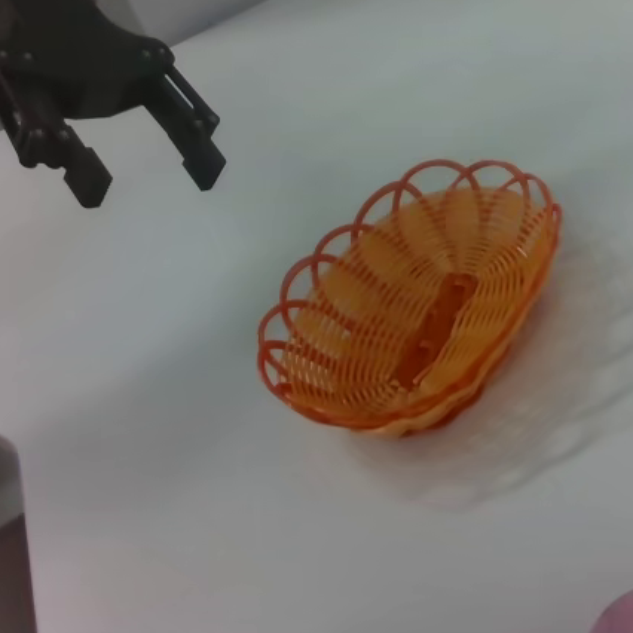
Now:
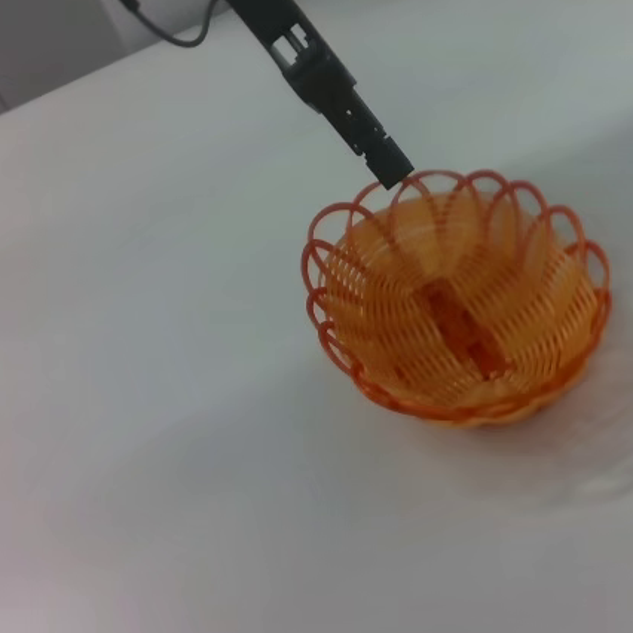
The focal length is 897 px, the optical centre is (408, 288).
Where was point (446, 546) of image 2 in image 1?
[472, 484]
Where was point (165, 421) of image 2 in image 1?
[206, 383]
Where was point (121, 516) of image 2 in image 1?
[168, 469]
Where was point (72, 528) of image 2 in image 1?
[123, 481]
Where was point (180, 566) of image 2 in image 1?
[226, 511]
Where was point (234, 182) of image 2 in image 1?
[262, 165]
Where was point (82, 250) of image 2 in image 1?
[121, 232]
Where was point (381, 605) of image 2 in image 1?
[413, 538]
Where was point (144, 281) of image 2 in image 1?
[181, 259]
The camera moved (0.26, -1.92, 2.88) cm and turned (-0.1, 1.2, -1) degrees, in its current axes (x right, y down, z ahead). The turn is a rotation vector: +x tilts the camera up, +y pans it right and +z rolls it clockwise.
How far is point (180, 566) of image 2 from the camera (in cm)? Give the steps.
Same point in image 1: (226, 511)
Lens distortion: small
With the camera's turn undone = (226, 511) rotated by (0.1, -1.2, 1) degrees = (203, 507)
Parallax in y = 507 - 566 = -59 px
Pixels from centre = 507 - 288 = 219 px
Depth = (focal length * move down - pixels from centre * move ahead) / parallax = (897 * (-1.92) - 219 * 2.88) / (-59) = (-1722.24 - 630.72) / (-59) = -2352.96 / (-59) = 39.9 cm
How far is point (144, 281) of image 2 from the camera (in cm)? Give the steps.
Same point in image 1: (181, 259)
Lens distortion: small
With the camera's turn undone = (181, 259) rotated by (0.1, -1.2, 1) degrees = (161, 253)
Parallax in y = 253 - 281 = -28 px
Pixels from centre = 253 - 288 = -35 px
Depth = (focal length * move down - pixels from centre * move ahead) / parallax = (897 * (-1.92) - (-35) * 2.88) / (-28) = (-1722.24 - (-100.8)) / (-28) = -1621.44 / (-28) = 57.9 cm
